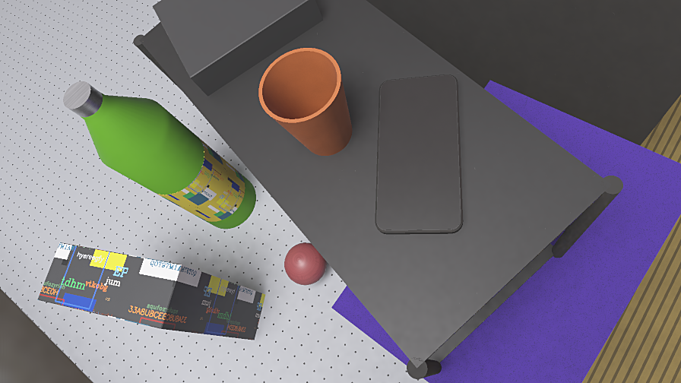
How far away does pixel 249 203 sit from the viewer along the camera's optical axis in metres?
0.685

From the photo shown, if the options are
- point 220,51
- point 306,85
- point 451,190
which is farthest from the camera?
point 220,51

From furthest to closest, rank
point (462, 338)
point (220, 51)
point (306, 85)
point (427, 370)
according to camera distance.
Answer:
point (462, 338), point (220, 51), point (306, 85), point (427, 370)

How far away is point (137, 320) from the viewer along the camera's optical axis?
17.53 inches

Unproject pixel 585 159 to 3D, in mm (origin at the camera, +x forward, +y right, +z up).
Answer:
(604, 321, 42)

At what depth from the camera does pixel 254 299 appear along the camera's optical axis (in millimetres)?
618

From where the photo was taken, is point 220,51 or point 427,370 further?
point 220,51

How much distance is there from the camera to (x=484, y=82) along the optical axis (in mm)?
1211

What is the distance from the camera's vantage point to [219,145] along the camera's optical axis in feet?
2.485

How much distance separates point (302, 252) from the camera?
23.54 inches

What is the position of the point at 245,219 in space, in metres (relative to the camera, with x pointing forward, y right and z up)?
(0.693, -0.143, -0.042)

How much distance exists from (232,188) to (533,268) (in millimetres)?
403

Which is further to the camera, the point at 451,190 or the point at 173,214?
the point at 173,214

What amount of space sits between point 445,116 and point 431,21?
2.609 feet

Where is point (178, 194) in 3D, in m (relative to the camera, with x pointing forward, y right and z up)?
(0.562, -0.197, -0.003)

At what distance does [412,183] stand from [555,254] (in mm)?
276

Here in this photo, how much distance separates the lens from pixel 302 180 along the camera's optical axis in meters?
0.430

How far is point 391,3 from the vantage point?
1.141 meters

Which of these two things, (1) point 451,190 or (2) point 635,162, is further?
(2) point 635,162

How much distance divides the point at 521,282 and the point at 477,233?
0.234 metres

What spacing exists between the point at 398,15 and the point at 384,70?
0.797 meters

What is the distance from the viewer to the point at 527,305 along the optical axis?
0.561 m

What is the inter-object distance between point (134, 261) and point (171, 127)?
0.148 m
